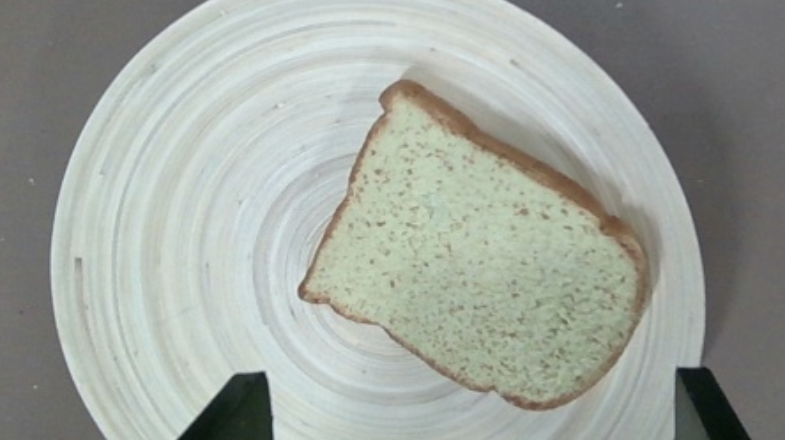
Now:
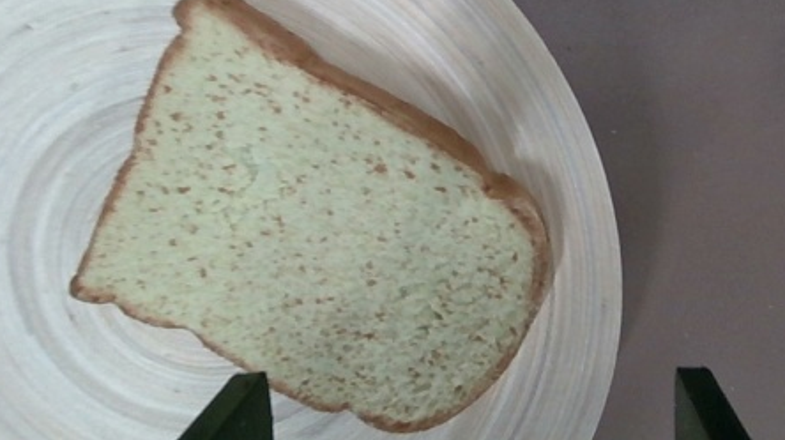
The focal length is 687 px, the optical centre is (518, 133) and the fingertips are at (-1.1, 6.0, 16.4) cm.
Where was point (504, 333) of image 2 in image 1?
[614, 336]
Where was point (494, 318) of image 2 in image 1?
[606, 325]
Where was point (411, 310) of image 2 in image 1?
[544, 316]
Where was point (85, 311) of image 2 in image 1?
[302, 309]
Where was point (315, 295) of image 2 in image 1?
[473, 303]
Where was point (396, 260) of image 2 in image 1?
[534, 279]
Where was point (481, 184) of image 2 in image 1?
[598, 225]
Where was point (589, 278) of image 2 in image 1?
[679, 297]
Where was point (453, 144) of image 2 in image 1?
[577, 194]
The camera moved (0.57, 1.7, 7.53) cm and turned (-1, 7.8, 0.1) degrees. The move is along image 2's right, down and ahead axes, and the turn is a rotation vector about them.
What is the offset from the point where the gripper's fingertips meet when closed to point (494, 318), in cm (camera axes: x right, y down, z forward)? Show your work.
Same point in image 1: (606, 325)
Lens distortion: small, but the parallax is too slight for a reliable depth
Depth by eye ≈ 22.3 cm
Right of the camera = (x - centre x) × depth / focal length = (494 - 518) × 22.3 / 687 = -0.8 cm
Down from the camera = (y - centre y) × depth / focal length = (318 - 133) × 22.3 / 687 = 6.0 cm
Offset = (right, down, depth) - fingertips = (-0.8, 6.0, 22.3) - (-1.1, 6.0, 16.4) = (0.3, 0.0, 5.9) cm
Between the fingers? no
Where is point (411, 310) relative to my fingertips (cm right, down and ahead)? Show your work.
Same point in image 1: (544, 316)
Lens distortion: small
Corrected for the turn = (544, 316) rotated by (1, -7.8, -0.1) degrees = (451, 304)
Parallax in x = 451 - 411 = 40 px
Pixels from centre = 451 - 518 = -67 px
Depth = (focal length × move right - pixels from centre × move ahead) / parallax = (687 × 0.57 - (-67) × 7.53) / 40 = (391.59 - (-504.51)) / 40 = 896.1 / 40 = 22.4 cm
Right of the camera = (x - centre x) × depth / focal length = (411 - 518) × 22.4 / 687 = -3.5 cm
Down from the camera = (y - centre y) × depth / focal length = (310 - 133) × 22.4 / 687 = 5.8 cm
Offset = (right, down, depth) - fingertips = (-3.5, 5.8, 22.4) - (-1.1, 6.0, 16.4) = (-2.4, -0.2, 6.0) cm
Between the fingers? no
